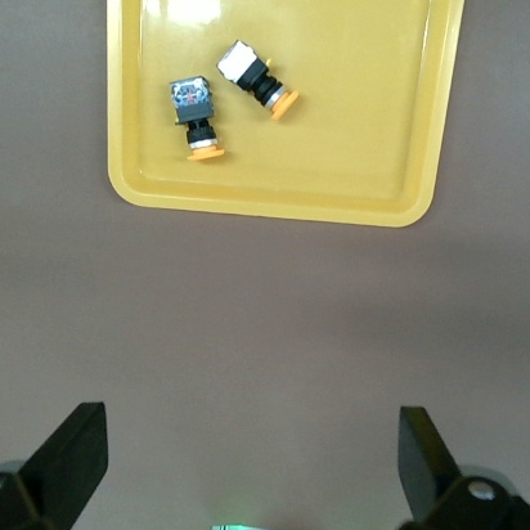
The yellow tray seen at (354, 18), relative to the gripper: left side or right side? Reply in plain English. The lateral correction needed for the yellow tray seen at (354, 18) is to the right.
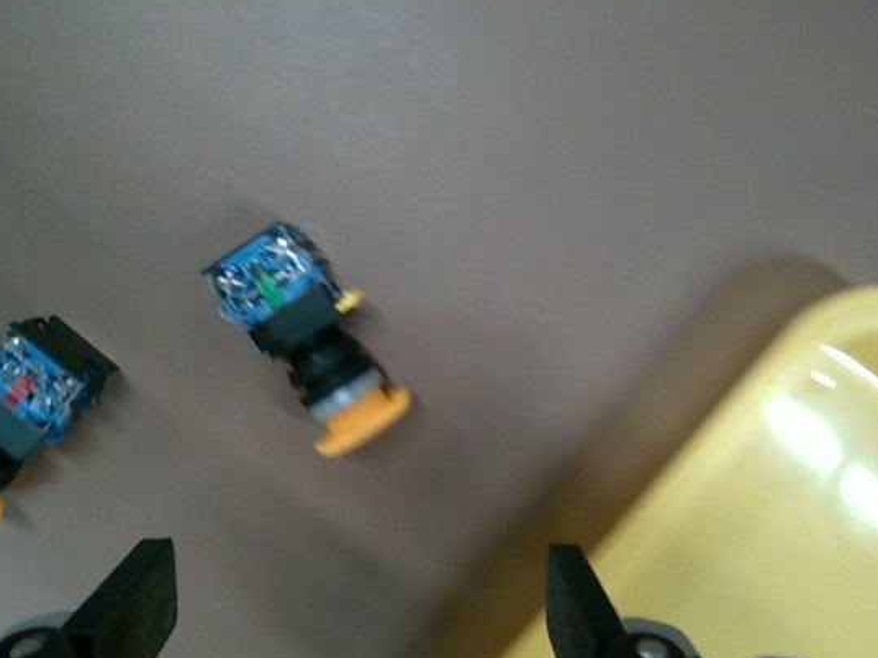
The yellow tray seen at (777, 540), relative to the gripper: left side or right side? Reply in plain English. The lateral correction needed for the yellow tray seen at (777, 540) is to the right.
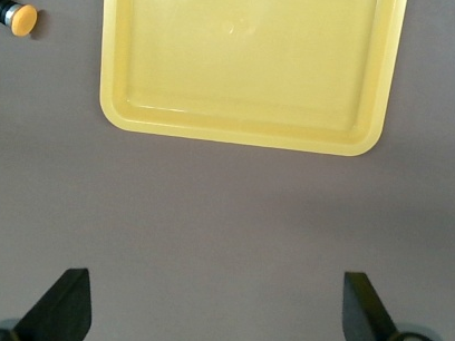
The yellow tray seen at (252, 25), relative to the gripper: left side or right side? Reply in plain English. The lateral correction needed for the yellow tray seen at (252, 25) is to the right.
